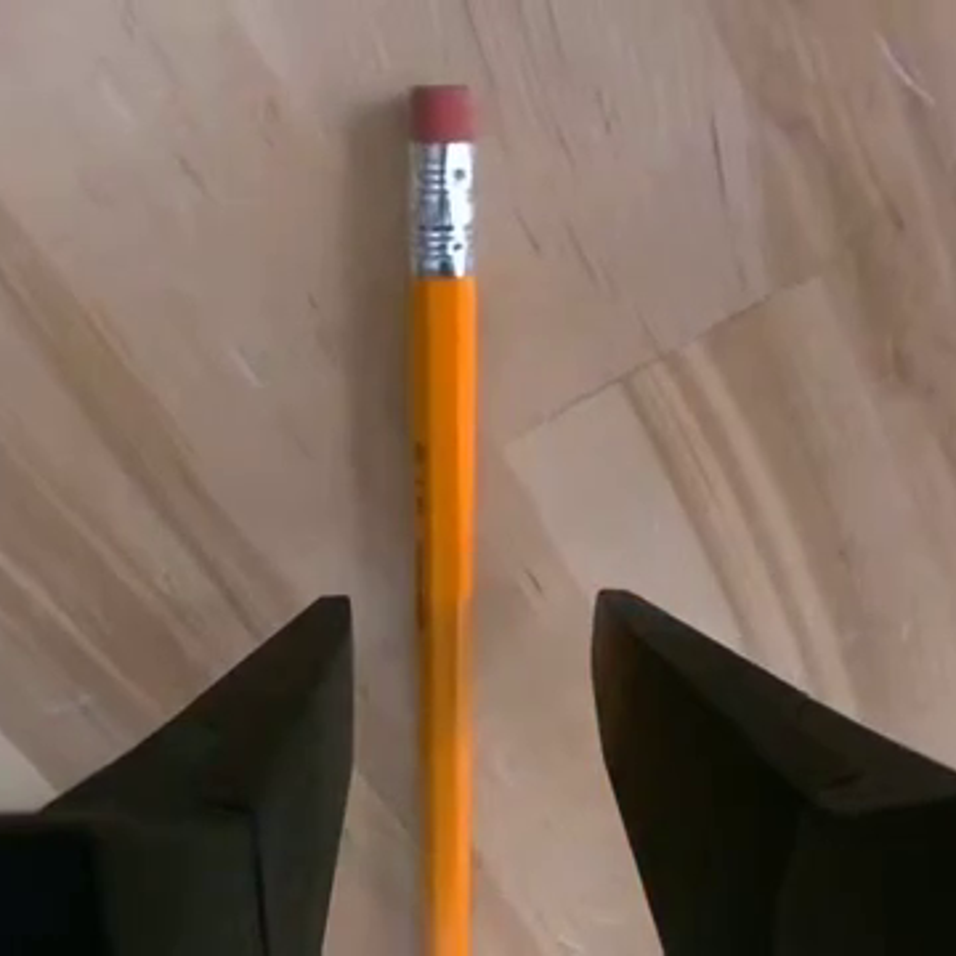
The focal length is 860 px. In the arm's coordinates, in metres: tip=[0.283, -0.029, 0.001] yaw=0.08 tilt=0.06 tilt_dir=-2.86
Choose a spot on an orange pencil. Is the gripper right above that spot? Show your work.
Orange pencil: at (444, 479)
Going straight down, the gripper lands at: (468, 586)
Gap right in the image: about -0.004 m
Gap up in the image: about 0.015 m
Image right, in the arm's axes = (cos(yaw), sin(yaw)) = (cos(0.08), sin(0.08)) = (0.997, 0.080)
Image up, in the arm's axes = (-sin(yaw), cos(yaw)) = (-0.080, 0.997)
Move = gap right * image right + gap up * image up = -0.004 * (0.997, 0.080) + 0.015 * (-0.080, 0.997) = (-0.005, 0.015) m
New position = tip + move = (0.283, -0.029) + (-0.005, 0.015) = (0.278, -0.014) m
Distance to move = sqrt((-0.005)^2 + 0.015^2) = 0.016 m
Lined up (within 0.02 m)? 0.016 < 0.02, so yes
